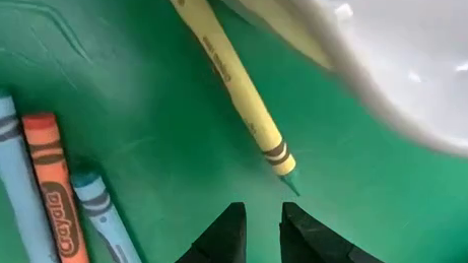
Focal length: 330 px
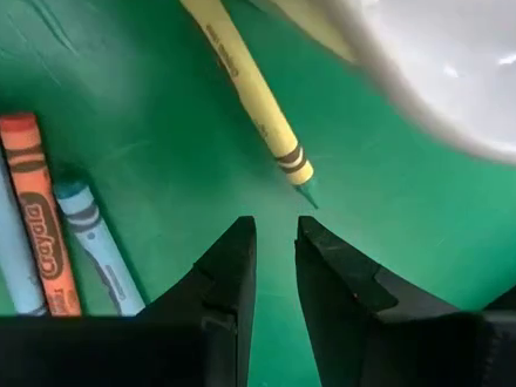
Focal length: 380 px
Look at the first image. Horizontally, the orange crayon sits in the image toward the left.
